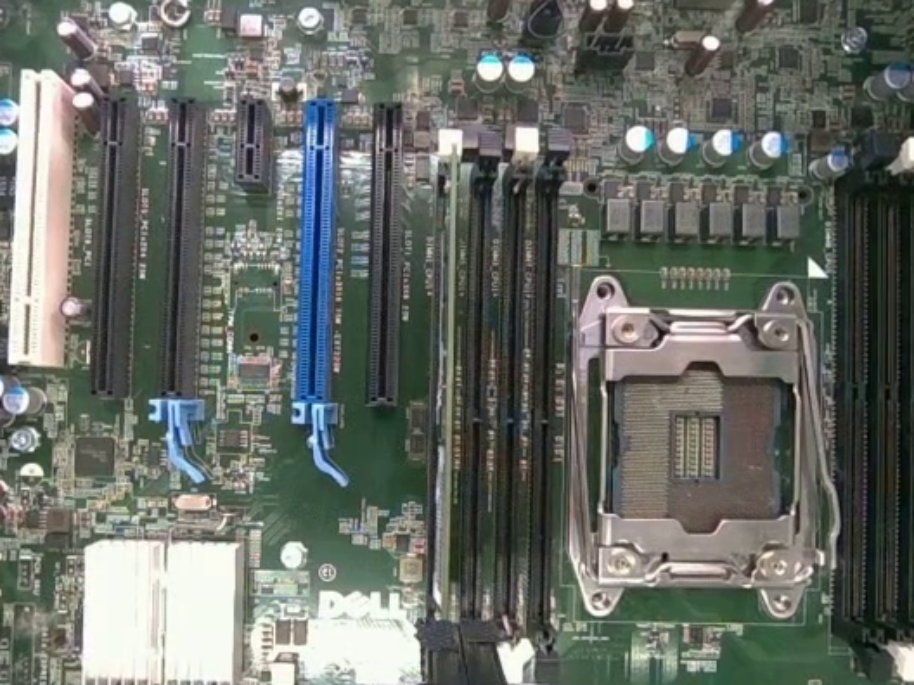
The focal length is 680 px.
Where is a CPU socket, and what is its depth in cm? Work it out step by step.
Location: (696, 435)
Endpoints: (702, 587), (707, 310)
Apparent span = √((707 - 702)² + (587 - 310)²) = 277 px
Physical span ≈ 8.3 cm
Distance from the camera = focal length × physical span / apparent span = 680 × 8.3 / 277 = 20.4 cm
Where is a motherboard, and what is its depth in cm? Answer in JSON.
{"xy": [535, 303], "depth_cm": 20.8}
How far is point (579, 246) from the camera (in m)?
0.21
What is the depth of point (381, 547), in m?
0.21
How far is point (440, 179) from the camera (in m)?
0.20
